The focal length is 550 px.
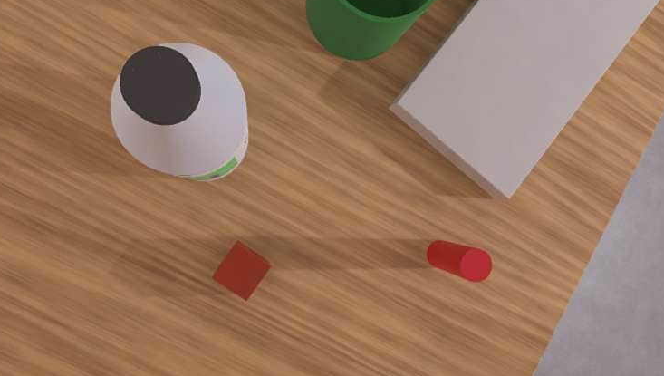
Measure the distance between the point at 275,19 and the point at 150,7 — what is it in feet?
0.31

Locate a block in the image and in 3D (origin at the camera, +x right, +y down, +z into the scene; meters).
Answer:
(242,270), at (-0.065, 0.060, 0.397)

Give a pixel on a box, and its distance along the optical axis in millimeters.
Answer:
[519,72], 434 millimeters

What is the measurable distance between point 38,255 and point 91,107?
116mm

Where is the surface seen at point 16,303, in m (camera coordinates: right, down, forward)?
(-0.229, 0.085, 0.403)

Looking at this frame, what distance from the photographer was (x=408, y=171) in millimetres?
447

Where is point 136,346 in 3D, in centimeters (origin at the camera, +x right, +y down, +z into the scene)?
(-14.7, 11.9, 41.5)

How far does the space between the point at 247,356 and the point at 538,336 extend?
24.4cm

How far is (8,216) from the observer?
403 mm

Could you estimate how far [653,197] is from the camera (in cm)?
137.7

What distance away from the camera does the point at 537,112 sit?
43.6 cm

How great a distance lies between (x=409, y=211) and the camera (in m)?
0.45

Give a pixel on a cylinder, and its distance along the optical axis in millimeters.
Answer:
(460,260), 376 millimeters

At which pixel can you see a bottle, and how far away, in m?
(173, 100), 0.220 m

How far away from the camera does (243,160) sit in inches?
16.85

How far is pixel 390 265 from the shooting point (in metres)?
0.44

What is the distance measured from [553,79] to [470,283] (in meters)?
0.18

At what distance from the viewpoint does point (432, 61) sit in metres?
0.42
